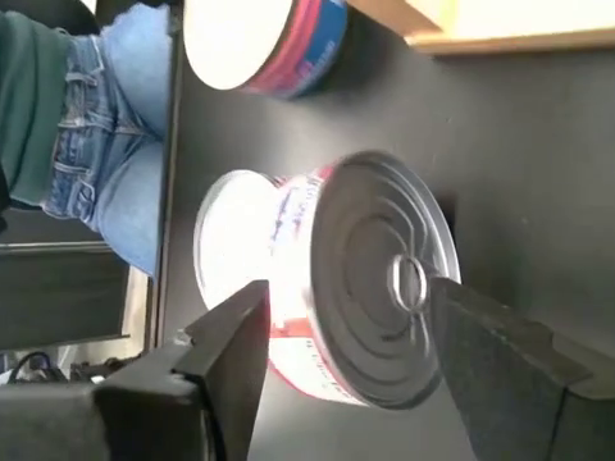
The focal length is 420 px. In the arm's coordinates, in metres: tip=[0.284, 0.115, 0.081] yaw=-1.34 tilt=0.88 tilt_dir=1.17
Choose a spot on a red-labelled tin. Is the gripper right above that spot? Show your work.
Red-labelled tin: pixel (345, 293)
Where the gripper would land: (478, 294)
Error right in the image ≈ -0.007 m
Error up in the image ≈ 0.002 m
Image right, in the arm's axes = (cos(yaw), sin(yaw)) = (cos(-1.34), sin(-1.34)) = (0.229, -0.973)
Image up, in the arm's axes = (-sin(yaw), cos(yaw)) = (0.973, 0.229)
Move = error right × image right + error up × image up = -0.007 × (0.229, -0.973) + 0.002 × (0.973, 0.229) = (0.000, 0.007) m
New position = tip + move = (0.284, 0.115) + (0.000, 0.007) = (0.284, 0.122) m
Distance to move = √(0.000² + 0.007²) = 0.007 m
Lined up (within 0.02 m)? 0.007 < 0.02, so yes
